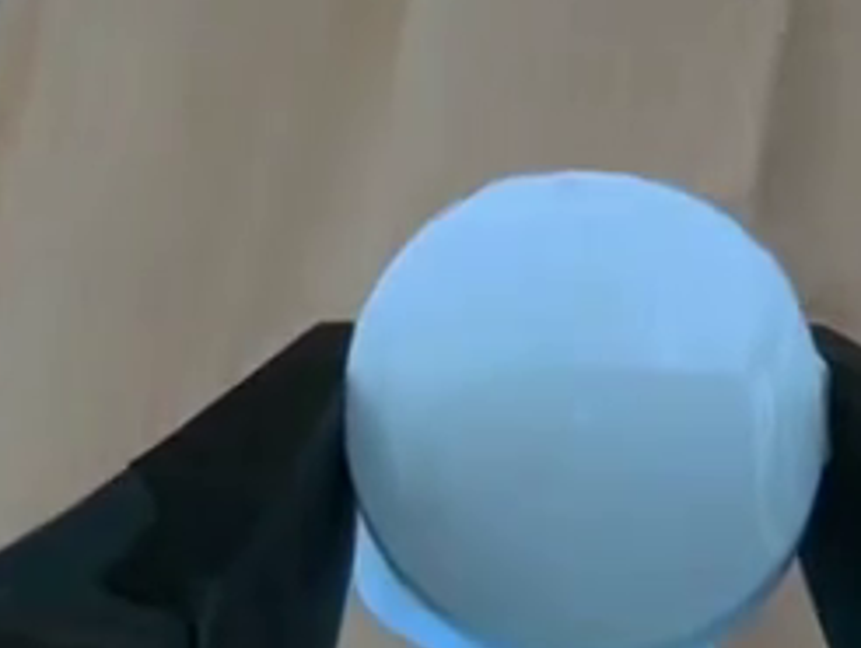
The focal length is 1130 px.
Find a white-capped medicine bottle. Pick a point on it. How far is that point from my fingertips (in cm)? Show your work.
Where the fingertips would meet: pixel (572, 372), depth ≈ 10.9 cm
White-capped medicine bottle: pixel (575, 436), depth ≈ 8.6 cm
Forward = object depth - fingertip depth = 8.6 - 10.9 = -2.3 cm
Right of the fingertips ≈ -0.2 cm
Down from the fingertips ≈ 0.1 cm
Distance = √(forward² + right² + down²) = √((-2.3)² + (-0.2)² + 0.1²) = 2.3 cm
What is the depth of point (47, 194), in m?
0.276
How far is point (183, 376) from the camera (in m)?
0.260
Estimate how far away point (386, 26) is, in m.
0.267
